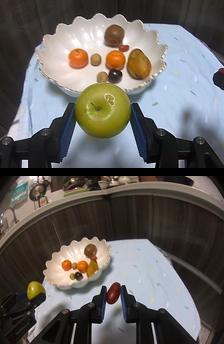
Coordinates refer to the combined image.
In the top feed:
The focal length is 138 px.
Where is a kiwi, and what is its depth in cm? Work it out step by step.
Pixel: (114, 35)
Edge pixels: (112, 47), (116, 24)
Apparent size = √((116 - 112)² + (47 - 24)²) = 23 px
Physical size ≈ 6.2 cm
Depth = focal length · physical size / apparent size = 138 · 6.2 / 23 = 37.2 cm
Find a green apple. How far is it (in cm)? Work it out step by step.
Pixel: (103, 110)
Edge pixels: (74, 110), (131, 110)
Apparent size = 131 - 74 = 57 px
Physical size ≈ 4.4 cm
Depth = focal length · physical size / apparent size = 138 · 4.4 / 57 = 10.7 cm
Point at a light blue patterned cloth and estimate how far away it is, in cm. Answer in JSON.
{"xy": [189, 62], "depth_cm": 33.1}
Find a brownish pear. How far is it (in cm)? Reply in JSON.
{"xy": [138, 64], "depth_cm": 26.7}
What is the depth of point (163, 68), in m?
0.230
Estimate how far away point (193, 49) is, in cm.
37.1
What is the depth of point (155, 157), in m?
0.061
